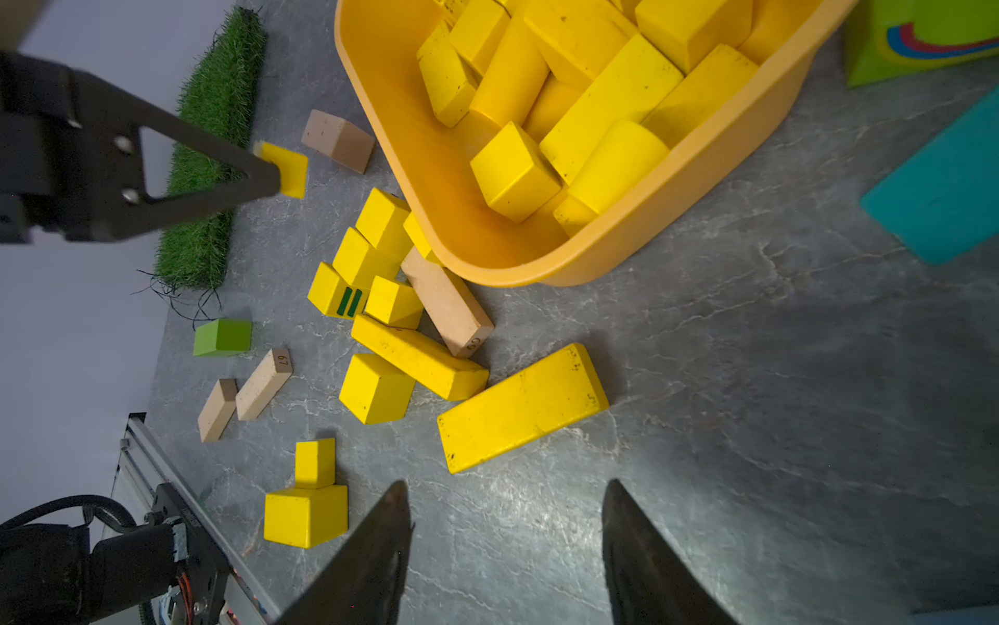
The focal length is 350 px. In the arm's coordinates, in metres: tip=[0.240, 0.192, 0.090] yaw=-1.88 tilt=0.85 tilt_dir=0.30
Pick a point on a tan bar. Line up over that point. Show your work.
Tan bar: pixel (449, 303)
Going straight down, the gripper lands at: (598, 454)
Gap right in the picture ~ -0.078 m
Gap up in the picture ~ 0.071 m
Picture right, in the arm's axes = (cos(yaw), sin(yaw)) = (cos(-1.88), sin(-1.88)) = (-0.304, -0.953)
Picture up, in the arm's axes = (-sin(yaw), cos(yaw)) = (0.953, -0.304)
Move = gap right * picture right + gap up * picture up = -0.078 * (-0.304, -0.953) + 0.071 * (0.953, -0.304) = (0.091, 0.053) m
New position = tip + move = (0.240, 0.192) + (0.091, 0.053) = (0.331, 0.245) m
Length of the move = sqrt(0.091**2 + 0.053**2) = 0.105 m
Lined up already (within 0.02 m)? 0.105 >= 0.02, so no
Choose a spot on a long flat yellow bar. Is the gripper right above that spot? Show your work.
Long flat yellow bar: pixel (521, 405)
Going straight down, the gripper lands at: (598, 454)
Gap right in the picture ~ -0.031 m
Gap up in the picture ~ 0.019 m
Picture right, in the arm's axes = (cos(yaw), sin(yaw)) = (cos(-1.88), sin(-1.88)) = (-0.304, -0.953)
Picture up, in the arm's axes = (-sin(yaw), cos(yaw)) = (0.953, -0.304)
Move = gap right * picture right + gap up * picture up = -0.031 * (-0.304, -0.953) + 0.019 * (0.953, -0.304) = (0.028, 0.024) m
New position = tip + move = (0.240, 0.192) + (0.028, 0.024) = (0.268, 0.216) m
Length of the move = sqrt(0.028**2 + 0.024**2) = 0.037 m
Lined up (within 0.02 m)? 0.037 >= 0.02, so no
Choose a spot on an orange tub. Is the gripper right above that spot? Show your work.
Orange tub: pixel (377, 97)
Going straight down, the gripper lands at: (598, 454)
Gap right in the picture ~ -0.091 m
Gap up in the picture ~ 0.170 m
Picture right, in the arm's axes = (cos(yaw), sin(yaw)) = (cos(-1.88), sin(-1.88)) = (-0.304, -0.953)
Picture up, in the arm's axes = (-sin(yaw), cos(yaw)) = (0.953, -0.304)
Move = gap right * picture right + gap up * picture up = -0.091 * (-0.304, -0.953) + 0.170 * (0.953, -0.304) = (0.190, 0.035) m
New position = tip + move = (0.240, 0.192) + (0.190, 0.035) = (0.430, 0.227) m
Length of the move = sqrt(0.190**2 + 0.035**2) = 0.193 m
Lined up (within 0.02 m)? 0.193 >= 0.02, so no
